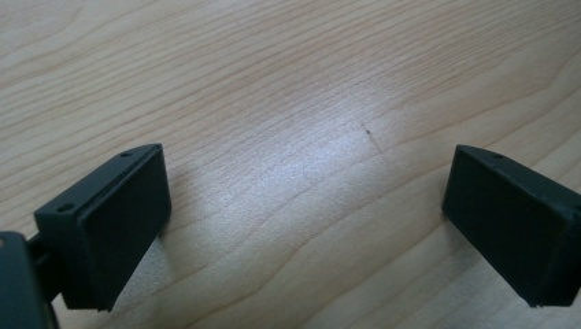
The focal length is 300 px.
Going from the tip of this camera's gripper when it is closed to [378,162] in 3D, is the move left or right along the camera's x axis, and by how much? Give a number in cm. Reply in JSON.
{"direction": "right", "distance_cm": 2.6}

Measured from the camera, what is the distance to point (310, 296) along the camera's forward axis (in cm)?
9.0

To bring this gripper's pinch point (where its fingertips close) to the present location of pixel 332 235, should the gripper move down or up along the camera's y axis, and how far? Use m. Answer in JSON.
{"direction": "down", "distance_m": 0.027}

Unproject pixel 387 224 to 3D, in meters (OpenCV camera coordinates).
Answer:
(0.032, 0.020, 0.098)

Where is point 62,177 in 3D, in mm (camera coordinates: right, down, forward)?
(-76, 4, 99)

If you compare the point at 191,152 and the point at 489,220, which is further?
the point at 191,152

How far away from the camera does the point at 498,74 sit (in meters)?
0.116

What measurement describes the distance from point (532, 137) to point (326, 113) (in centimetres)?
7.6

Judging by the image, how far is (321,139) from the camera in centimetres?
10.6

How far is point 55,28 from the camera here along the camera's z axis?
11.6cm

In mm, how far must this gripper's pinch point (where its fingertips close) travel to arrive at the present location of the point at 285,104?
18

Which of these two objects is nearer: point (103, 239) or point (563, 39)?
point (103, 239)

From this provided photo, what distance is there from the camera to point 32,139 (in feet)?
0.335

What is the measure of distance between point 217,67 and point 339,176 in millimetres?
61

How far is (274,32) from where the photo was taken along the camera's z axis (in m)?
0.119

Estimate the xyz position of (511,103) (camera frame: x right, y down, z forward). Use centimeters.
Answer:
(8.5, -2.3, 11.3)

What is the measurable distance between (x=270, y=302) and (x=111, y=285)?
0.146 ft

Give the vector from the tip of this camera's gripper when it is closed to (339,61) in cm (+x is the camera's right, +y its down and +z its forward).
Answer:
(1.4, -3.6, 0.8)

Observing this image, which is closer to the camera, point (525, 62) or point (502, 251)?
point (502, 251)

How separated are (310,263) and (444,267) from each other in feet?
0.141

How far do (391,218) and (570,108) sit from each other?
0.277 feet

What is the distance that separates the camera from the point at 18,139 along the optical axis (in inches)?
4.02

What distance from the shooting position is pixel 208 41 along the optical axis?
11.6cm

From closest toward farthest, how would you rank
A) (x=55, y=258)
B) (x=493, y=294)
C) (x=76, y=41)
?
(x=55, y=258) → (x=493, y=294) → (x=76, y=41)

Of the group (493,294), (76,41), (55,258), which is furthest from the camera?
(76,41)

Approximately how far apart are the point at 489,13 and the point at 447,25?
21mm

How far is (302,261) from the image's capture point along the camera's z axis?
0.093m
